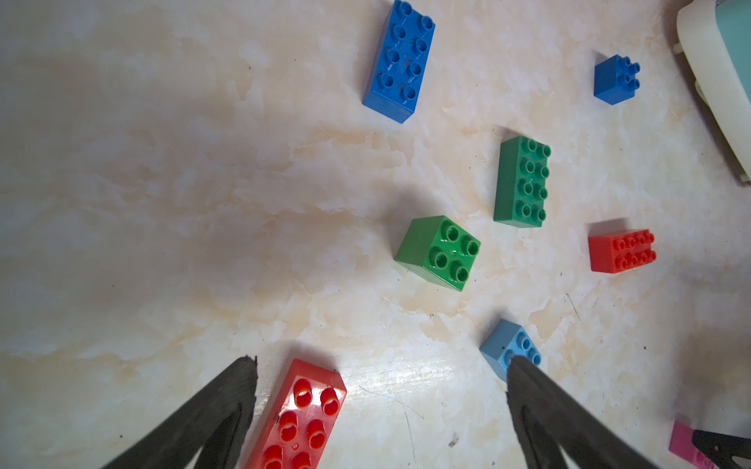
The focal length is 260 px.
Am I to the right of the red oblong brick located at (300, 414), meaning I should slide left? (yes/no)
Yes.
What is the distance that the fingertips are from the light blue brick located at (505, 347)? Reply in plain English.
5.3 inches from the fingertips.
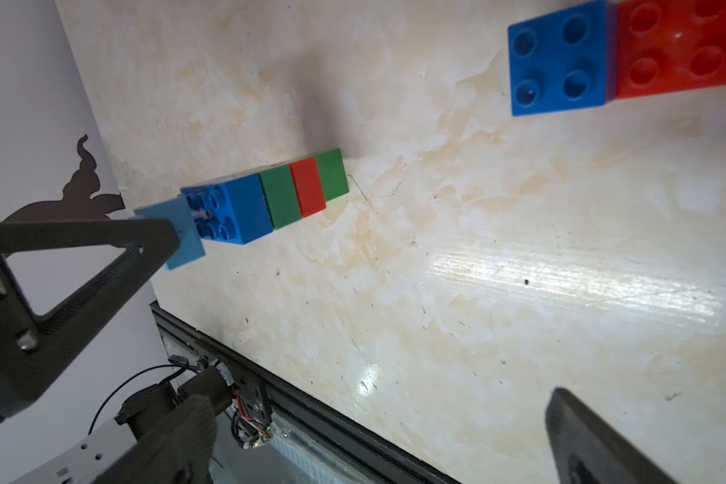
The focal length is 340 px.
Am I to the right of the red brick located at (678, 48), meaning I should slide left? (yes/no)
No.
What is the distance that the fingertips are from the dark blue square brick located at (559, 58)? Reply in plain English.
4.8 inches from the fingertips.
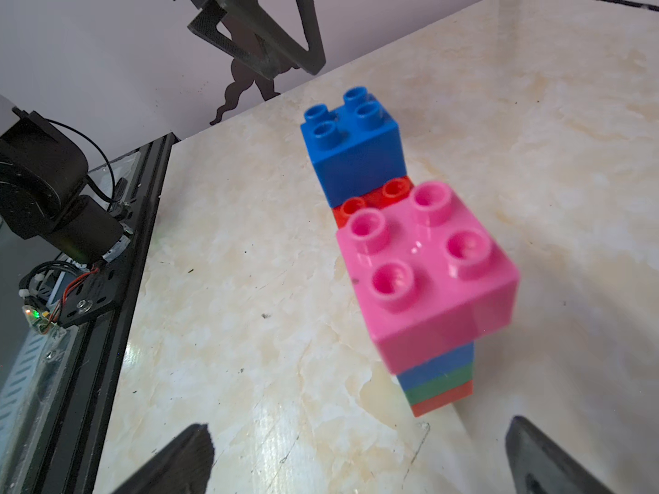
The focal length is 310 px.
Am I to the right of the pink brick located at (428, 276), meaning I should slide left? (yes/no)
No.
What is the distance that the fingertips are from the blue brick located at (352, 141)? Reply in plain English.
3.5 inches from the fingertips.
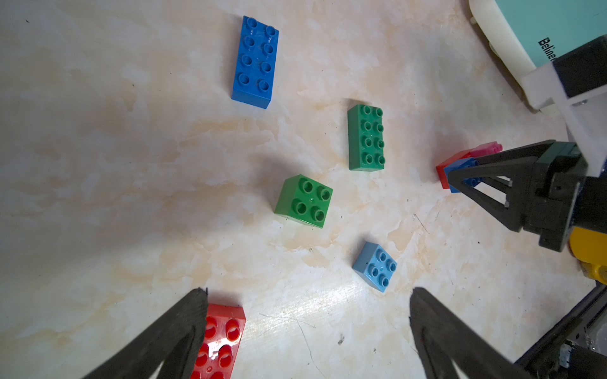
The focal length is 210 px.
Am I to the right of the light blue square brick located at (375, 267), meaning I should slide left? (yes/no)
No.
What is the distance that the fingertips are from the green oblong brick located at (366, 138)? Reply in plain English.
6.5 inches from the fingertips.
